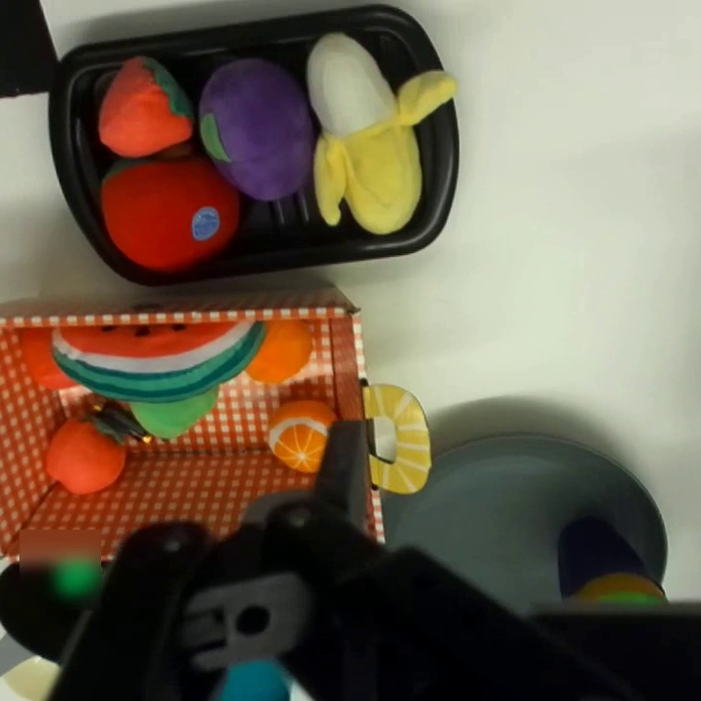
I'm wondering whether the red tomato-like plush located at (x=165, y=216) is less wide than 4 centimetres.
no
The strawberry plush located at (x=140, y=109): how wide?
approximately 5.3 centimetres
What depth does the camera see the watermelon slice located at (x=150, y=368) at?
approximately 44.6 centimetres
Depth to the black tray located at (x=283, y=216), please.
approximately 49.6 centimetres
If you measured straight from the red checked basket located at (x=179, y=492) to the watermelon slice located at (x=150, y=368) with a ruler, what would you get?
approximately 13.2 centimetres
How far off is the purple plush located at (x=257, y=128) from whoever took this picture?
approximately 40.9 centimetres
